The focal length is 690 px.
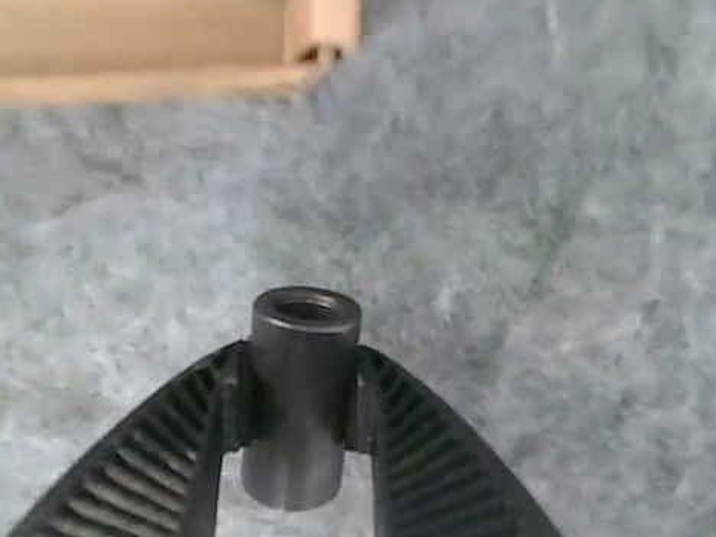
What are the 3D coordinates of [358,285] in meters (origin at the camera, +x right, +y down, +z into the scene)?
(0.000, 0.003, 0.137)

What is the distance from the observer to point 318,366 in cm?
11.3

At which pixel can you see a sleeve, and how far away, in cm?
[297, 424], 11.5 cm

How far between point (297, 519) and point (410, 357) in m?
0.042

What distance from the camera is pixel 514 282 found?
138mm

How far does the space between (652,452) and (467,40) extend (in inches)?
3.58

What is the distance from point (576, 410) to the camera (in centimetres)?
14.4

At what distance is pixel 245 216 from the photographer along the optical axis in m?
0.134

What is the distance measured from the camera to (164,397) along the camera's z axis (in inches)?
4.27

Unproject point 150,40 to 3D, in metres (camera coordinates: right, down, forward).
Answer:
(-0.038, -0.041, 0.123)

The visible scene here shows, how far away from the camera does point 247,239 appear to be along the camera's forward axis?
0.135 m

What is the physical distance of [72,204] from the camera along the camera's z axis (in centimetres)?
13.3

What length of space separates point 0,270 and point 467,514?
10.1 cm

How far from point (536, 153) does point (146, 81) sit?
7.6 centimetres

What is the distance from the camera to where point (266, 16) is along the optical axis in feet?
0.405
